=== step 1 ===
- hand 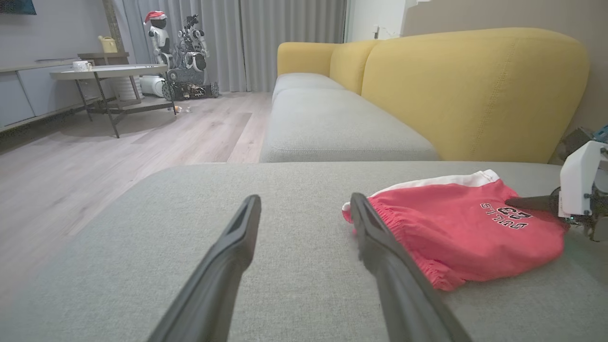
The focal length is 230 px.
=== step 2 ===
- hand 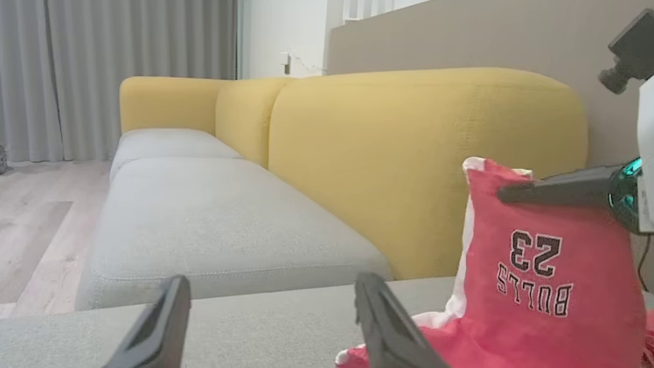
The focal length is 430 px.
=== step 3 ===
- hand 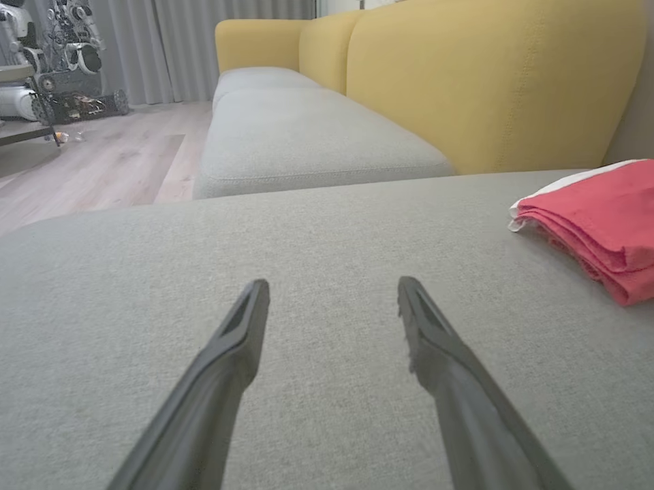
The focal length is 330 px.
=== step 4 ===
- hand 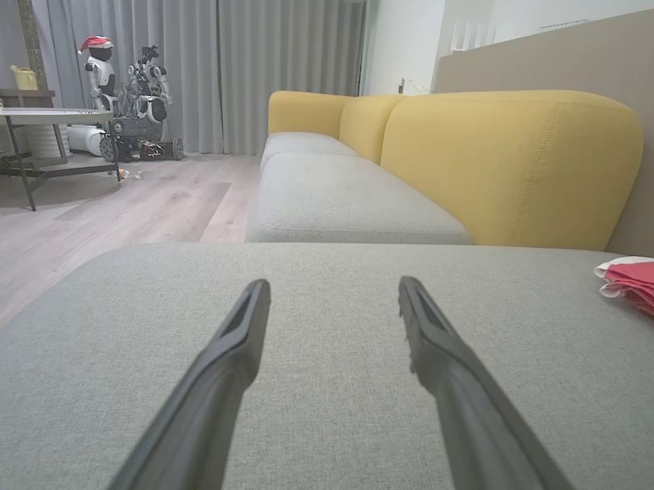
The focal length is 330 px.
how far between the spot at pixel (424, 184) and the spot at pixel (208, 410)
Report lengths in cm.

Roughly 125 cm.

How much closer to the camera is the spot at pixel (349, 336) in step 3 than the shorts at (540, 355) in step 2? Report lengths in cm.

10 cm.

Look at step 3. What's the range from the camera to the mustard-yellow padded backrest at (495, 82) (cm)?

Roughly 66 cm.

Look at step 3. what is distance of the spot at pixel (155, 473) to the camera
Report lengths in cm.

Roughly 6 cm.

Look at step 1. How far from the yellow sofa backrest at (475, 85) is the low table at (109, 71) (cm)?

Roughly 208 cm.

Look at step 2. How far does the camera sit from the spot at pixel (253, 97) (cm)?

Roughly 196 cm.

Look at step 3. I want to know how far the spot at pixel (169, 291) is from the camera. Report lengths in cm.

Roughly 28 cm.

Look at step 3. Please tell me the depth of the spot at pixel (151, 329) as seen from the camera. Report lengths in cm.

Roughly 24 cm.

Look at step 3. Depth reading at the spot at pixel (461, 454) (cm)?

Roughly 6 cm.

